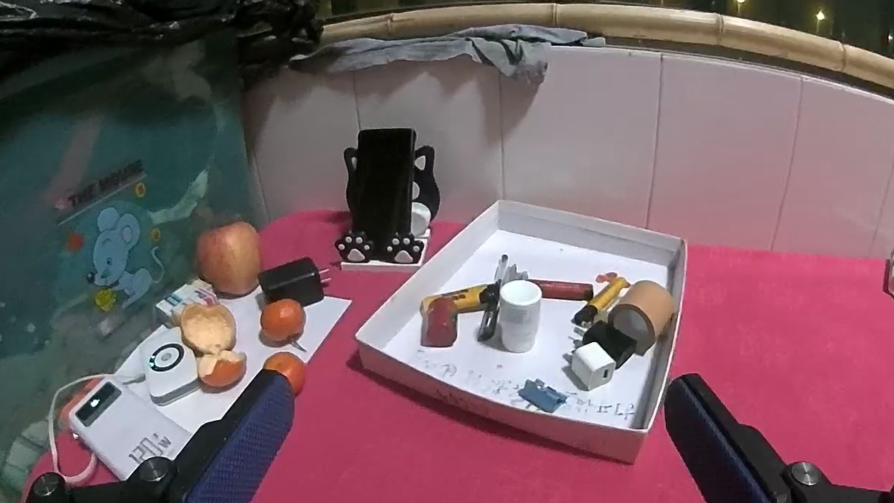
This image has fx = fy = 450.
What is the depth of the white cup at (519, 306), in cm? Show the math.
Actual span ≈ 6.7 cm
Endpoints: (513, 352), (523, 279)
Span in pixels = sqrt((523 - 513)^2 + (352 - 279)^2) = 74 px
Depth = focal length * actual span / span in pixels = 450 * 6.7 / 74 = 40.7 cm
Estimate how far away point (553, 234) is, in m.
0.57
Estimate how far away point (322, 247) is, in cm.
57.0
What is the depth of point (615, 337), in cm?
38.7
